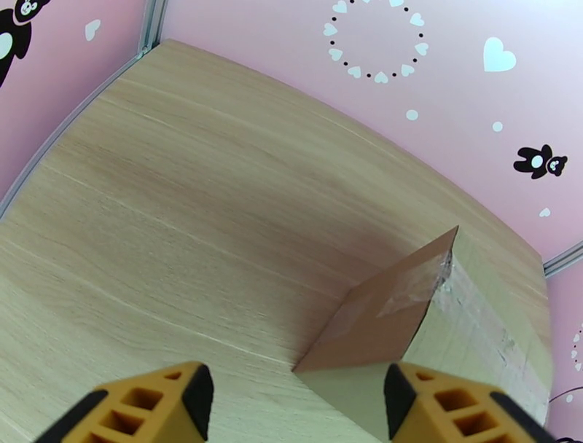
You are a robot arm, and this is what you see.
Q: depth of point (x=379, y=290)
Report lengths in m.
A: 0.268 m
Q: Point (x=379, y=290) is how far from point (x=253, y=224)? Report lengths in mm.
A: 156 mm
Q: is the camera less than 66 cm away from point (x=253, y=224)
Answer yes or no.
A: yes
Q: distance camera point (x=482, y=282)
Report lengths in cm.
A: 20.9 cm
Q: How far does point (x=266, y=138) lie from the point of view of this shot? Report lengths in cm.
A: 41.3 cm
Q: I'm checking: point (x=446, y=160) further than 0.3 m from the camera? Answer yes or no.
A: yes
